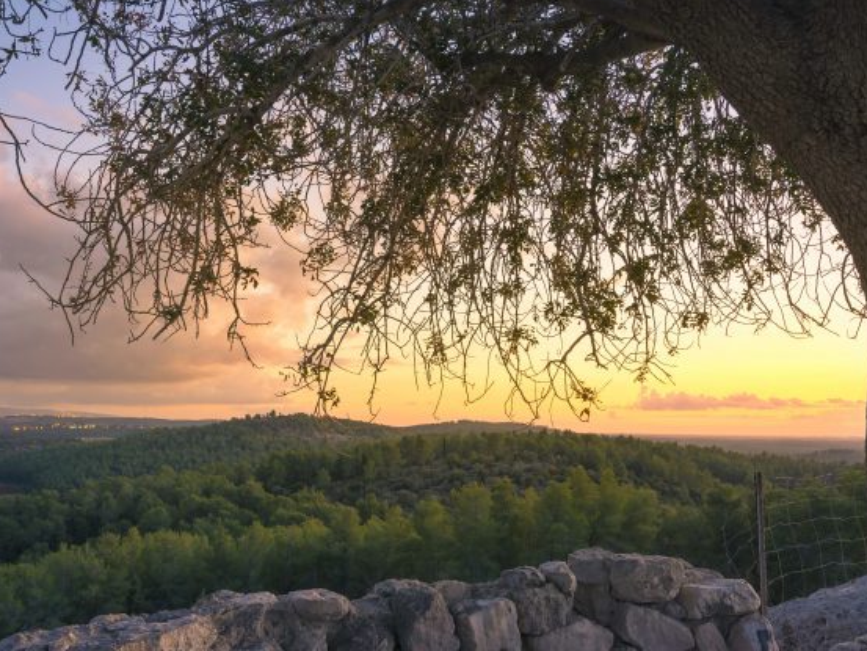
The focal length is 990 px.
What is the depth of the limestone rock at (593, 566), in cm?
594.5
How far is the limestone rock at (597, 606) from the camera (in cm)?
591.4
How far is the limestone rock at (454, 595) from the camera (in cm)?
573.0
